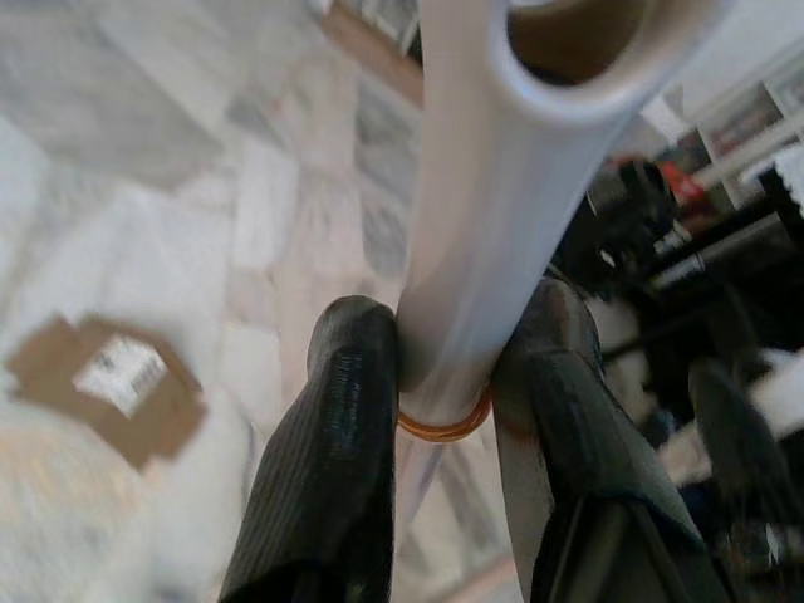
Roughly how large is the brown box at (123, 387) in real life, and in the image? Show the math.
Physical span ~ 24.4 cm
Endpoints: (34, 333), (194, 430)
Span in pixels = sqrt((194 - 34)**2 + (430 - 333)**2) = 187 px
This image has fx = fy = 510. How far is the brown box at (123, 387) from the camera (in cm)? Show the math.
Distance = focal length * physical span / span in pixels = 510 * 24.4 / 187 = 66.5 cm
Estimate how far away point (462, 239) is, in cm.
6.6
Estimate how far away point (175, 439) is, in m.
0.718
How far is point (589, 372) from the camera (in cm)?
7.1
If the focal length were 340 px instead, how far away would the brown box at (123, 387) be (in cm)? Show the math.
Distance = focal length * physical span / span in pixels = 340 * 24.4 / 187 = 44.4 cm
